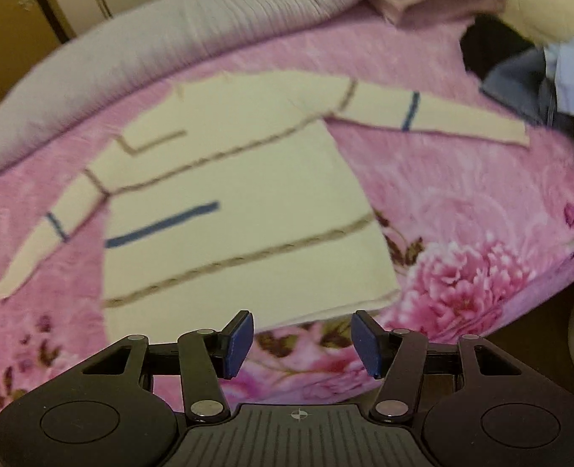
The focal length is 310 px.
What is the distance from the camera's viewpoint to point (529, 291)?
1.413ft

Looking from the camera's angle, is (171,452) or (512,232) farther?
(512,232)

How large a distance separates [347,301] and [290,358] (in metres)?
0.105

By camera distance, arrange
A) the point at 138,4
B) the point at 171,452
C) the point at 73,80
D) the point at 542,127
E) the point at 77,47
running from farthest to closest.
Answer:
1. the point at 138,4
2. the point at 77,47
3. the point at 73,80
4. the point at 542,127
5. the point at 171,452

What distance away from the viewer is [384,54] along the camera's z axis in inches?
26.24

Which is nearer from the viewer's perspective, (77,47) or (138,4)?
(77,47)

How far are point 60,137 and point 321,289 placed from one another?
894 millimetres

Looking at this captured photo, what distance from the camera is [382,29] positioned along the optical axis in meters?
0.726

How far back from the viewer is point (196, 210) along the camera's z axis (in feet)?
1.665

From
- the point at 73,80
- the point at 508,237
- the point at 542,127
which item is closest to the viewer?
the point at 508,237

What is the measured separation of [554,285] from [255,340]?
2.010 ft

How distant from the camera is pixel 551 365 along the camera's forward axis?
0.699 metres

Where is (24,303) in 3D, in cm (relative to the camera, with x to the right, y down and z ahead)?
(-56.1, 13.9, 48.9)

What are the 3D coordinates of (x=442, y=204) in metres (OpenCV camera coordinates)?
(0.240, -0.046, 0.448)

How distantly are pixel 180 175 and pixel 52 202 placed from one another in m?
0.388

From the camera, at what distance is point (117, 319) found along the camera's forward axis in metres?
0.435

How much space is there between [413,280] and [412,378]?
0.363m

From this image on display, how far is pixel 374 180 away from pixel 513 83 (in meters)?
0.453

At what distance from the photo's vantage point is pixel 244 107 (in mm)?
627

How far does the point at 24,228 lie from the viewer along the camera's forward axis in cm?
60.4

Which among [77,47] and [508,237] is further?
[77,47]

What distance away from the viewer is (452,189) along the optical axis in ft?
1.508

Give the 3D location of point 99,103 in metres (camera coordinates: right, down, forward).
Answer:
(-0.539, -0.379, 0.742)
